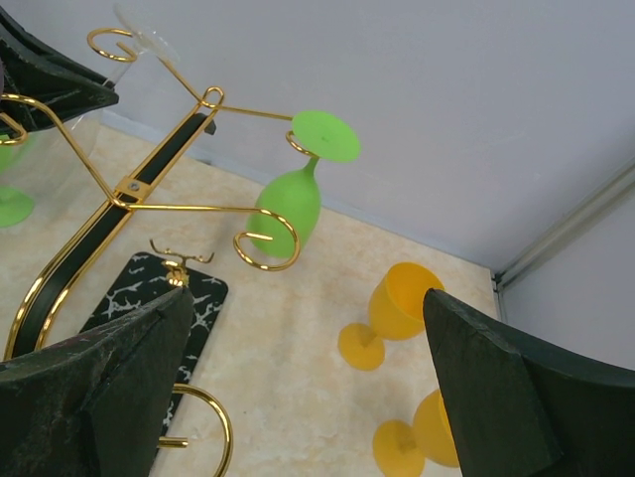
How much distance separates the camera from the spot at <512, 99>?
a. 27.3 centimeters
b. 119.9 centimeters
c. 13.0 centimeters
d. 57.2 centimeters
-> d. 57.2 centimeters
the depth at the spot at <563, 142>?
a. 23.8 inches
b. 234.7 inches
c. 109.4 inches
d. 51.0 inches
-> a. 23.8 inches
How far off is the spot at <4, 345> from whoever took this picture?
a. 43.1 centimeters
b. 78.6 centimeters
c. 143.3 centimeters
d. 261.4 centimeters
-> a. 43.1 centimeters
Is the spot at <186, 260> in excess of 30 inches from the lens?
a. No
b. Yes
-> a. No
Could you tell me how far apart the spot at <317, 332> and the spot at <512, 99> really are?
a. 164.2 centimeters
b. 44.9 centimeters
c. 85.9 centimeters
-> b. 44.9 centimeters
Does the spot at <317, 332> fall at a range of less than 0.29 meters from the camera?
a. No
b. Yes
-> a. No
